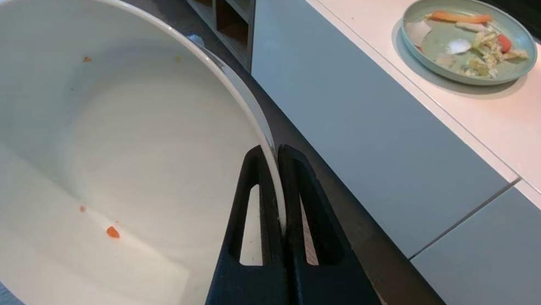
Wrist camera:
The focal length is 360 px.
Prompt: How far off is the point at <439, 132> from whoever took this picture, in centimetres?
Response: Around 50.5 centimetres.

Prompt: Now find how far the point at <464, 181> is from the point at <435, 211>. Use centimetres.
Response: Around 8.7 centimetres.

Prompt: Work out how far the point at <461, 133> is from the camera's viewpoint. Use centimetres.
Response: Around 48.6 centimetres.

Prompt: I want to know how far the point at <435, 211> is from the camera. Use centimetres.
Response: Around 57.2 centimetres.

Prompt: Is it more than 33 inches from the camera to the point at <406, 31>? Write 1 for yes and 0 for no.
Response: 0

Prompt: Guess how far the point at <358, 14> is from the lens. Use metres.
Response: Around 0.611 metres.

